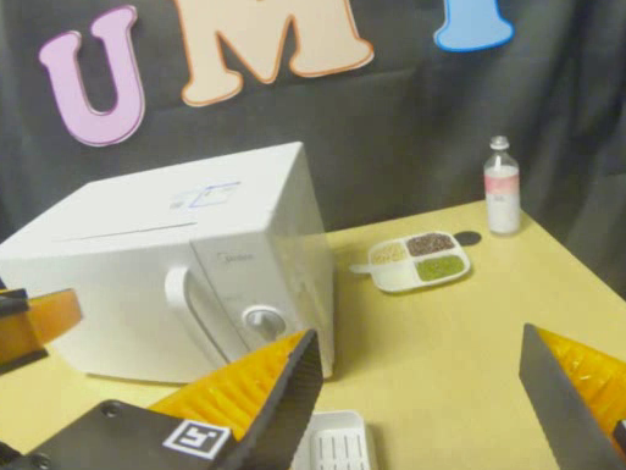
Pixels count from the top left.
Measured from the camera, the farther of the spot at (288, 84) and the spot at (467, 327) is the spot at (288, 84).
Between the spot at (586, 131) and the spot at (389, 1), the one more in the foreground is the spot at (389, 1).
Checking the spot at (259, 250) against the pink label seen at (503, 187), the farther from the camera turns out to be the pink label seen at (503, 187).
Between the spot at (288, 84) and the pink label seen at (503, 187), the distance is 42.1 cm.
